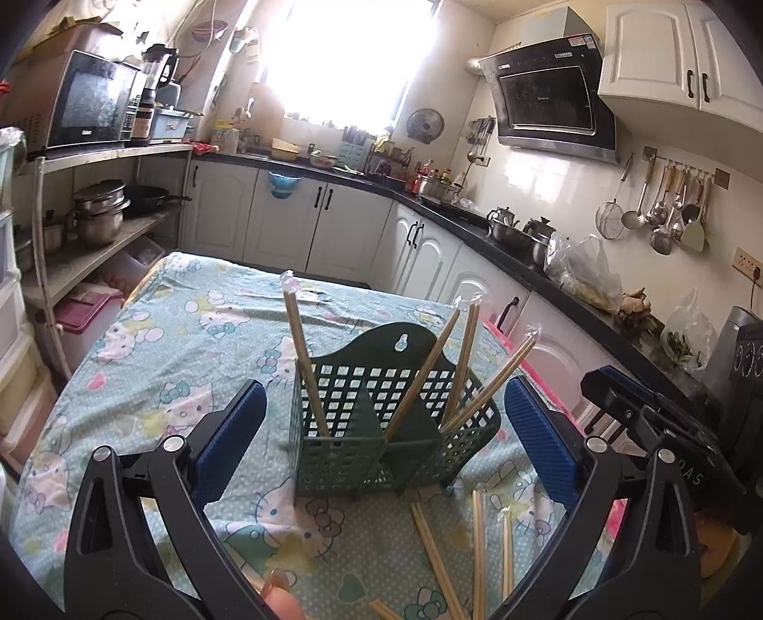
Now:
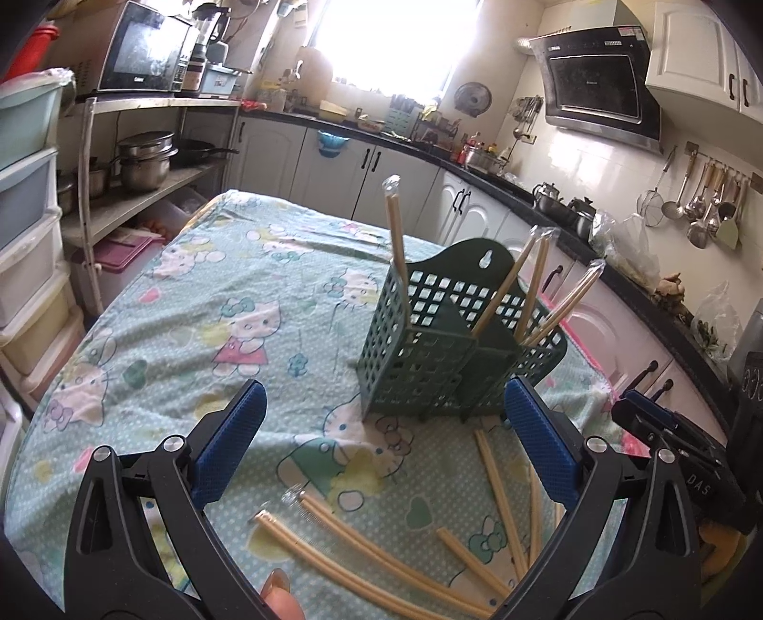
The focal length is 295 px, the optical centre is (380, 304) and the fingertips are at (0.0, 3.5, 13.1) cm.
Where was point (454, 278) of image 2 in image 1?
[368, 366]
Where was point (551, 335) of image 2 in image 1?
[483, 410]
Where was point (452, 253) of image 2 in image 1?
[362, 341]
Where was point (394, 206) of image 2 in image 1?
[291, 304]
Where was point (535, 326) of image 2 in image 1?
[467, 399]
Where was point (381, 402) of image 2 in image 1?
[306, 489]
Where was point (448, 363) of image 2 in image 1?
[362, 458]
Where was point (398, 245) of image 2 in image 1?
[299, 343]
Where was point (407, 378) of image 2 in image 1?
[325, 471]
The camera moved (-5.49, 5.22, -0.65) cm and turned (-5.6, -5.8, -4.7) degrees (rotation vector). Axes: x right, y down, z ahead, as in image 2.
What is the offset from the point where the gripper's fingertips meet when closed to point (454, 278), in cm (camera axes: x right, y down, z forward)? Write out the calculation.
In image 1: (368, 366)
Lens distortion: small
With the camera's turn undone = (368, 366) rotated by (5.6, 5.8, 4.7) degrees = (394, 336)
Shift in x = 394 - 454 = -60 px
Pixels from centre = 394 - 380 = 14 px
Depth = (focal length * move right - pixels from centre * move ahead) / shift = (295 * (-5.49) - 14 * (-0.65)) / (-60) = (-1619.55 - (-9.1)) / (-60) = -1610.45 / (-60) = 26.8 cm
Right of the camera = (x - centre x) * depth / focal length = (454 - 380) * 26.8 / 295 = 6.7 cm
Down from the camera = (y - centre y) * depth / focal length = (278 - 304) * 26.8 / 295 = -2.4 cm
From the fingertips = (right, down, depth) - fingertips = (6.7, -2.4, 26.8) - (0.0, 3.5, 13.1) = (6.7, -5.9, 13.7) cm
Between the fingers? no
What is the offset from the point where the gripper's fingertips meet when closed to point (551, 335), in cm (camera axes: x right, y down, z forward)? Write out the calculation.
In image 1: (483, 410)
Lens distortion: too large to triangulate
Depth ~ 25.9 cm
Right of the camera ~ 17.1 cm
Down from the camera ~ 3.1 cm
From the fingertips = (right, down, depth) - fingertips = (17.1, 3.1, 25.9) - (0.0, 3.5, 13.1) = (17.1, -0.4, 12.8) cm
Between the fingers? no
